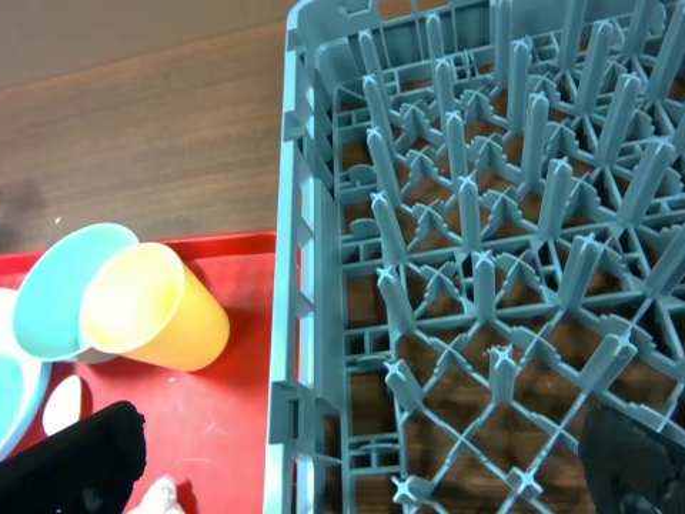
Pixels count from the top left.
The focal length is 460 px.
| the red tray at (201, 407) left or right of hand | left |
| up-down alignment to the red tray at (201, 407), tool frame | down 17.3 cm |
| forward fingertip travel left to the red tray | 19.1 cm |
